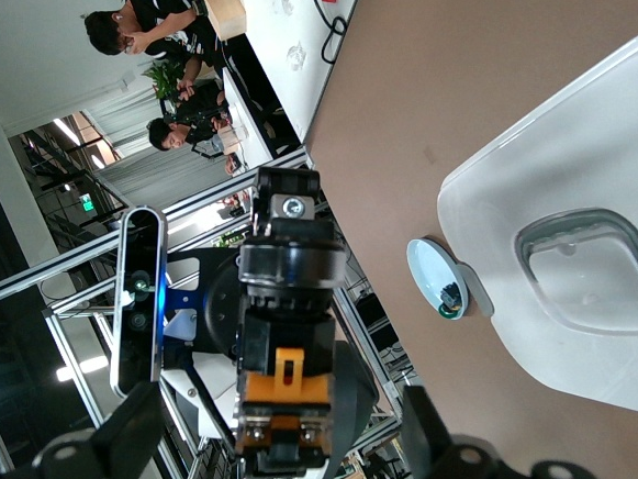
A straight line from the spot at pixel <245, 453> to the switch located at <284, 388> would be 0.025 m long.
In camera coordinates, the tray located at <573, 163> has a depth of 0.271 m.
The switch located at <284, 388> appears at a camera distance of 0.127 m.
The distance separating the tray located at <573, 163> and the spot at pixel <418, 205> is roughly 0.579 m.
The camera sees the spot at pixel <389, 245> at a depth of 1.094 m.
Going straight from the spot at pixel <389, 245> to the spot at pixel <257, 375> covers 0.985 m.
The depth of the spot at pixel <293, 34> exceeds that of the spot at pixel <418, 205> by 0.195 m.
